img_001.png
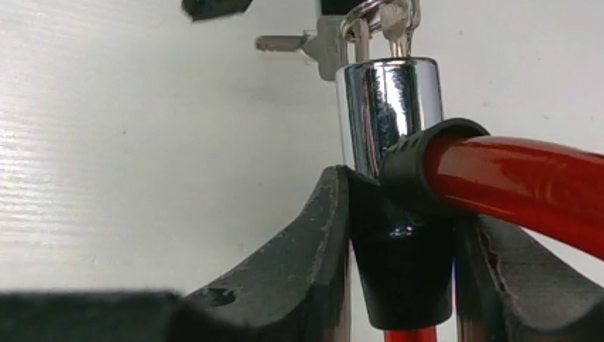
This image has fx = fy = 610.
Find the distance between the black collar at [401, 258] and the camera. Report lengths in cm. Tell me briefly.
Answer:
Roughly 12.5 cm.
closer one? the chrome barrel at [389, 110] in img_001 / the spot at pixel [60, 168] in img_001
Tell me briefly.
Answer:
Going with the chrome barrel at [389, 110] in img_001.
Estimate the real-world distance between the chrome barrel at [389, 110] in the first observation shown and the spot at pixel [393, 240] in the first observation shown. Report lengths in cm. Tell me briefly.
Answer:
Close to 2.8 cm.
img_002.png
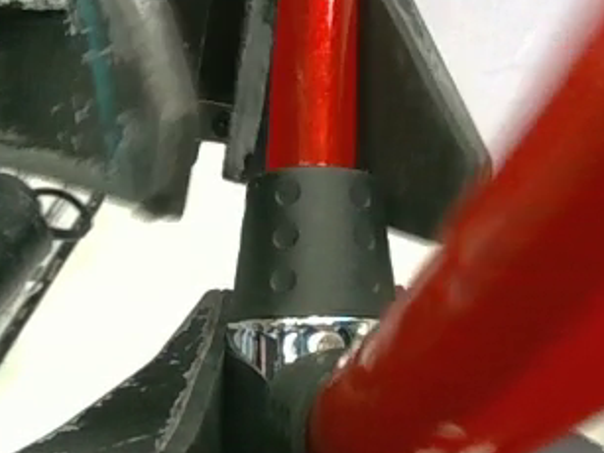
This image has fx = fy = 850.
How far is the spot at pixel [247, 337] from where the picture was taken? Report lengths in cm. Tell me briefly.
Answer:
Depth: 11.1 cm.
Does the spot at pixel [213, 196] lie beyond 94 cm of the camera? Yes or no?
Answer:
no
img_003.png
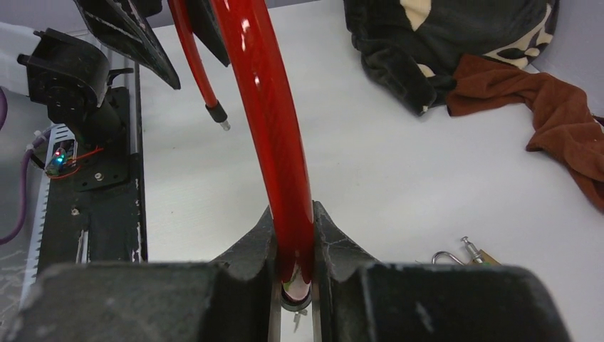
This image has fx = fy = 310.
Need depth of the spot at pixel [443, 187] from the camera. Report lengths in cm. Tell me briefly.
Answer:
Somewhere near 42.3 cm.
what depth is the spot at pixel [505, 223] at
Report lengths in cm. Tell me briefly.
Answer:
Somewhere near 39.2 cm.
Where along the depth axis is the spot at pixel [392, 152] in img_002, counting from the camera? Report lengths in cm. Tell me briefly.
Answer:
Roughly 13.0 cm from the viewpoint.
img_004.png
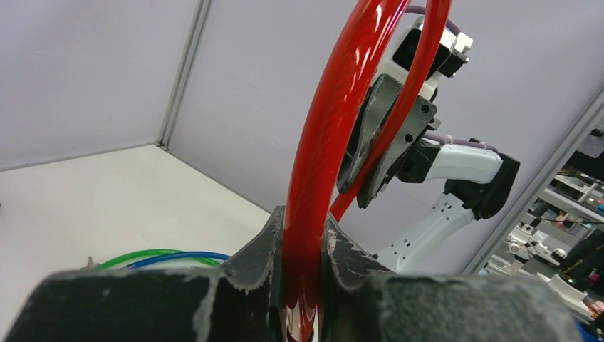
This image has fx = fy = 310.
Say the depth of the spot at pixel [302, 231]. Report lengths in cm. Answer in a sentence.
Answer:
I'd say 9.5 cm.
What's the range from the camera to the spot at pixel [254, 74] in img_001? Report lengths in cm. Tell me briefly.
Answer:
Close to 27.7 cm.
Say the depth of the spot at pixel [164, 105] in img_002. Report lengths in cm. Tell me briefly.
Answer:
Roughly 10.0 cm.
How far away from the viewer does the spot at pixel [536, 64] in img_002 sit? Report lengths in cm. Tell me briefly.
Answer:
Maybe 60.5 cm.
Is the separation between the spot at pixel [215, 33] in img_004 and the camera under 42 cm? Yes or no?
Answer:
no
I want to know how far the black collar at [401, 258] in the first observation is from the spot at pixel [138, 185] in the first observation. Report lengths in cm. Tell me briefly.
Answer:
approx 14.7 cm
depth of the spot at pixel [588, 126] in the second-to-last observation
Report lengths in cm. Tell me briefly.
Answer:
43.9 cm, roughly.
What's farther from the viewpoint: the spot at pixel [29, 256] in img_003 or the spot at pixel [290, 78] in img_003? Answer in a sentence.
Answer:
The spot at pixel [290, 78] in img_003 is more distant.
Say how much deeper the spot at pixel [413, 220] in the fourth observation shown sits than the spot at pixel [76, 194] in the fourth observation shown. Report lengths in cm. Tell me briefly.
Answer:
23.0 cm more distance.
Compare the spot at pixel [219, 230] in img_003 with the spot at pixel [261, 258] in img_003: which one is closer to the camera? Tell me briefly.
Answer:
The spot at pixel [261, 258] in img_003.
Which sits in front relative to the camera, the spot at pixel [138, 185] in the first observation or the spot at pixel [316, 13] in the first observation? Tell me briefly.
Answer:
Closer: the spot at pixel [138, 185] in the first observation
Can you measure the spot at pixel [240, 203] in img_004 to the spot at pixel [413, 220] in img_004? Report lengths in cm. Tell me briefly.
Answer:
Looks like 49.1 cm.
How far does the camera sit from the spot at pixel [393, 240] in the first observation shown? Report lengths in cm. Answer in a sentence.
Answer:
It's about 12.5 cm away.
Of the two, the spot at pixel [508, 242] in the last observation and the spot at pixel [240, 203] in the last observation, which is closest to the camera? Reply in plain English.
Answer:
Looks like the spot at pixel [240, 203] in the last observation.
